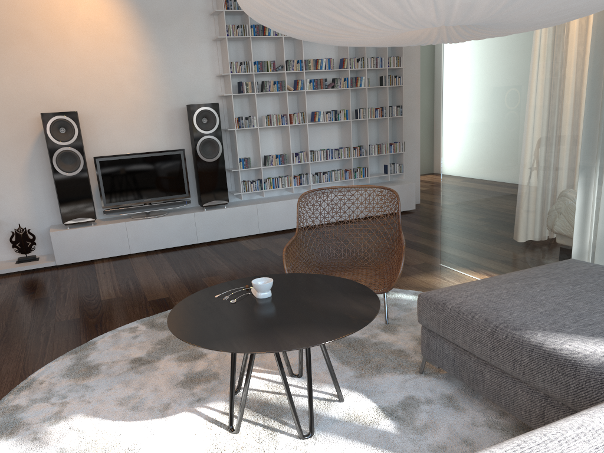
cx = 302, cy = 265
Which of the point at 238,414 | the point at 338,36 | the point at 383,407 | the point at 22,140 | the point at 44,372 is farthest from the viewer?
the point at 22,140

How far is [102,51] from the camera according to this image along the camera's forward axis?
15.5 feet

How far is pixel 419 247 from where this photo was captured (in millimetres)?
4564

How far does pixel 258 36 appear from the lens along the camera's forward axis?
198 inches

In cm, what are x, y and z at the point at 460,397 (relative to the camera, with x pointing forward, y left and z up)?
(221, -67, -56)

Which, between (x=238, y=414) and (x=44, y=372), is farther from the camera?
(x=44, y=372)

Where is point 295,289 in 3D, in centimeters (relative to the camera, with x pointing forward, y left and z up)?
(227, 3, -10)

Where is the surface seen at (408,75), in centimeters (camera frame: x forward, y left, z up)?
(602, -123, 220)

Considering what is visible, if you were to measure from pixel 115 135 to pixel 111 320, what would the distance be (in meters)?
2.30

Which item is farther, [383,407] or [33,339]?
[33,339]

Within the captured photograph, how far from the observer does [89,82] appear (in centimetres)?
474

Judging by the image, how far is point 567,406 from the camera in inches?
66.1

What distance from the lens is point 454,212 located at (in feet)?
12.4

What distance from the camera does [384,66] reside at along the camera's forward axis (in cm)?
569

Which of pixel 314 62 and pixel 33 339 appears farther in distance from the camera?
pixel 314 62

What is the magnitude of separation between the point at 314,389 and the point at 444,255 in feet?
6.63

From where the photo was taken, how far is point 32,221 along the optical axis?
483cm

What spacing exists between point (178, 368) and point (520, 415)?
5.25 feet

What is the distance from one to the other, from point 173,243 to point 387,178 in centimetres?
256

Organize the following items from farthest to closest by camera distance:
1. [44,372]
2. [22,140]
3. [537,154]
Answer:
[22,140], [537,154], [44,372]

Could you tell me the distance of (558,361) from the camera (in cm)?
168

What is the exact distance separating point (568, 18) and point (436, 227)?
11.6ft

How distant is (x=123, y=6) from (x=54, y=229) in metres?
2.11
